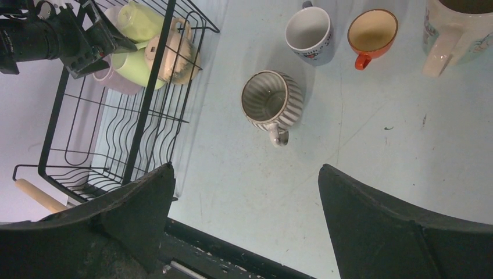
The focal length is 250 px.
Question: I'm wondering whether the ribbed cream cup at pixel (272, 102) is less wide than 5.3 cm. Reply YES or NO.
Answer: NO

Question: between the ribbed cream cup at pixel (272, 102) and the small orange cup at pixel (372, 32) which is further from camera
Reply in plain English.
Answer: Of the ribbed cream cup at pixel (272, 102) and the small orange cup at pixel (372, 32), the more remote from the camera is the ribbed cream cup.

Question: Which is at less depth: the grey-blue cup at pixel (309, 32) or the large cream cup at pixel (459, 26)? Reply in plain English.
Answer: Between the grey-blue cup at pixel (309, 32) and the large cream cup at pixel (459, 26), the one more in the foreground is the large cream cup.

